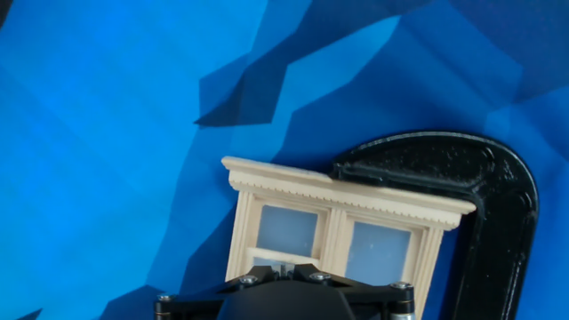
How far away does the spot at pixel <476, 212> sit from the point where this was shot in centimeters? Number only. 26.3
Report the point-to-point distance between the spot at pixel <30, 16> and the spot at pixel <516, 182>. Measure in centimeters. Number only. 34.8
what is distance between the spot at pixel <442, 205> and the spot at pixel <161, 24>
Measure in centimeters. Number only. 22.2
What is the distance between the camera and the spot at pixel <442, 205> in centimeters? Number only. 25.8
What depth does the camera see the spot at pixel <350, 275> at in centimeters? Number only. 28.0
